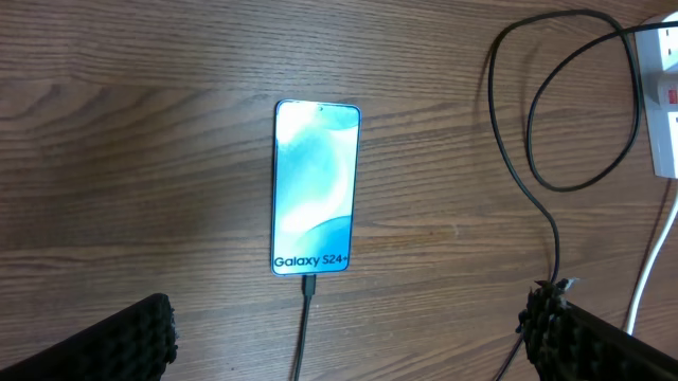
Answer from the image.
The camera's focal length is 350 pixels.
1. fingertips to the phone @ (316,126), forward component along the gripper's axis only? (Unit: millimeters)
222 millimeters.
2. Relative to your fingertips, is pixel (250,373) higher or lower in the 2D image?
Lower.
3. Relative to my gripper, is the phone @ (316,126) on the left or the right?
Left.
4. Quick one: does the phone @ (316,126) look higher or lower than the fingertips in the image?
Higher.
